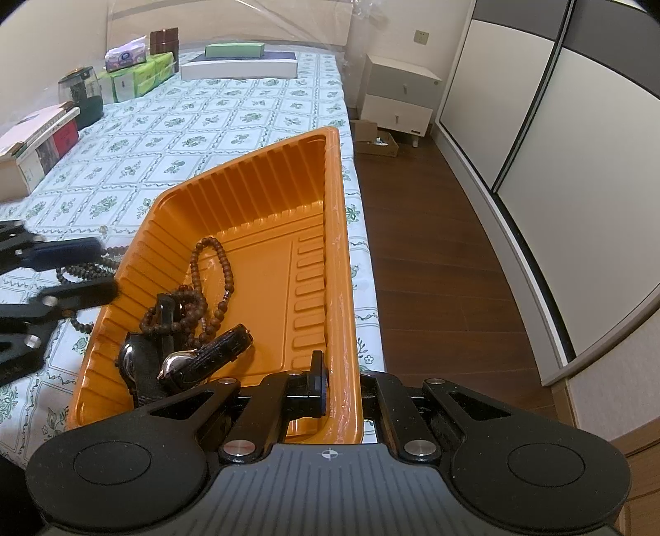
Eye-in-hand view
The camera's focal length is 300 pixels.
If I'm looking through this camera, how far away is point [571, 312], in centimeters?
Approximately 77.7 cm
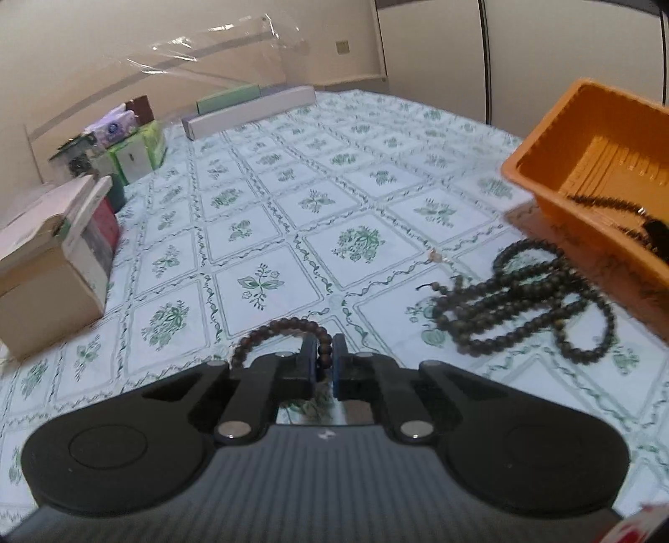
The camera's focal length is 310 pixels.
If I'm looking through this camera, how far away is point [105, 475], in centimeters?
Approximately 3.5 cm
